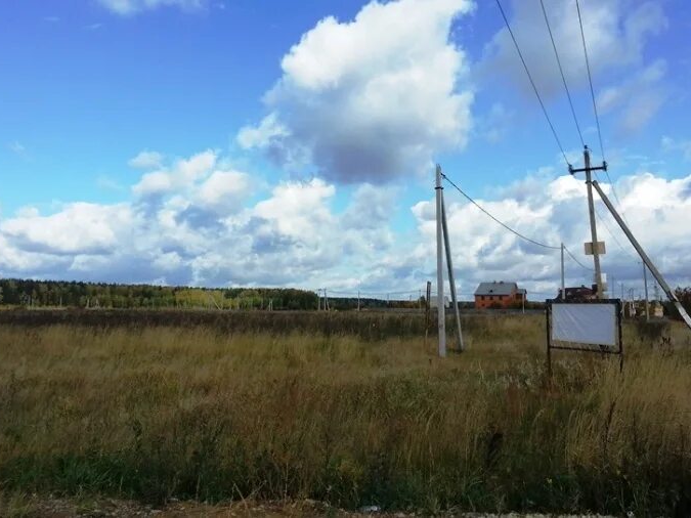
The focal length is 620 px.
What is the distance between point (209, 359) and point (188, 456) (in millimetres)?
10543

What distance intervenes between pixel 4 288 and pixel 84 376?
233 ft

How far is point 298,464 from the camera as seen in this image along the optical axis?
5635 millimetres

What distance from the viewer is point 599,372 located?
32.9 ft

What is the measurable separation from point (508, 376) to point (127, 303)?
6926 cm

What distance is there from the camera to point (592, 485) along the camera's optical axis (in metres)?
5.49

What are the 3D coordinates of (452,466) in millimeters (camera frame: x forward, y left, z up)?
(5895, -1026, -1980)

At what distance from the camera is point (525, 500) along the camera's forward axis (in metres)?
5.33

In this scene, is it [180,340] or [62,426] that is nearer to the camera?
[62,426]

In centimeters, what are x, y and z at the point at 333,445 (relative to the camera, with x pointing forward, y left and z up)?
(618, 12, -187)

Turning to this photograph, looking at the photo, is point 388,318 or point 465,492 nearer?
point 465,492

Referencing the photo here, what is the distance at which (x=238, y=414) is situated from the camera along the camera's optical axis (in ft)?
23.3

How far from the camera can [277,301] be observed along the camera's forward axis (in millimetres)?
79276

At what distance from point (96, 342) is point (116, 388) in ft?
28.6

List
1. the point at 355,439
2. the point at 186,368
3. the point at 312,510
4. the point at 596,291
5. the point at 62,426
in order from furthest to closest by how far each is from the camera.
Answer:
the point at 596,291 > the point at 186,368 > the point at 62,426 > the point at 355,439 > the point at 312,510

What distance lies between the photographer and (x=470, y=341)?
25381 mm

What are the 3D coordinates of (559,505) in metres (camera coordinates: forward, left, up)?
(5.24, -1.81, -2.09)

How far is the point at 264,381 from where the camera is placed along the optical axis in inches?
410

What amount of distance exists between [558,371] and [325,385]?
4254mm

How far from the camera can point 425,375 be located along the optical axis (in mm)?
12616

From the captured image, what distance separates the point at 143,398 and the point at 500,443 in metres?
6.09

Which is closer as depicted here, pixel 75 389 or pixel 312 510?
pixel 312 510

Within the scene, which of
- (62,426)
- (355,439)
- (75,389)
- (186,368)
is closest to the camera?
(355,439)
